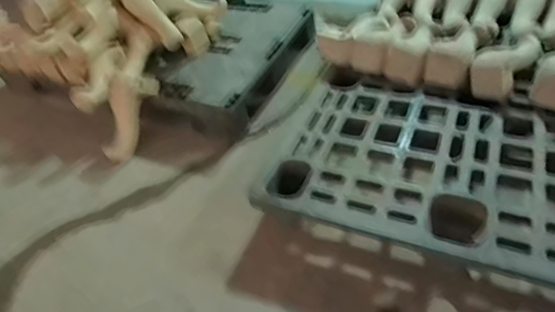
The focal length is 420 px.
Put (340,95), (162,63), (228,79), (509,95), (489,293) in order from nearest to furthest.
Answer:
(489,293) → (509,95) → (340,95) → (228,79) → (162,63)

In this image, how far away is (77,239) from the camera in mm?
1101

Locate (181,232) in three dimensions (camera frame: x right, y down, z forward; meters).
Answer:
(-0.241, 0.193, 1.049)

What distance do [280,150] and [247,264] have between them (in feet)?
0.99

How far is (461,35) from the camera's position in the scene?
1119 mm

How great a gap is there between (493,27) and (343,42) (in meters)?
0.40

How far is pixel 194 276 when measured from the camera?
1.01 m

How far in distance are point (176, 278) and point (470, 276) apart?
0.67 meters

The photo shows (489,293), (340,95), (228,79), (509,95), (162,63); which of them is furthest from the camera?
(162,63)

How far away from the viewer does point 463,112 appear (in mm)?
1019

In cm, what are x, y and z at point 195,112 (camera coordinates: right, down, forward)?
(-25.8, -13.5, 130.8)

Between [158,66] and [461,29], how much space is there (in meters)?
0.98

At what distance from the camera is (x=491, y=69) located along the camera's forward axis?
1050mm

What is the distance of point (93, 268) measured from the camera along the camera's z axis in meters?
1.04

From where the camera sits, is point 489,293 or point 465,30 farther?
point 465,30

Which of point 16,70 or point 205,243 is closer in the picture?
point 205,243

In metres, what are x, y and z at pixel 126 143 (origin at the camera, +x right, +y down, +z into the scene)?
(-0.485, -0.040, 1.336)

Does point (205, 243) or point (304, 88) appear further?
point (304, 88)

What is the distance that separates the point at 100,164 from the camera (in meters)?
1.32

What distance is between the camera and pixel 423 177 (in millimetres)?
1078

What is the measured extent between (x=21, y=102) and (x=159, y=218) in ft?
2.92

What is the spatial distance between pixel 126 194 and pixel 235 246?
365mm

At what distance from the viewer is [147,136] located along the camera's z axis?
1.42m
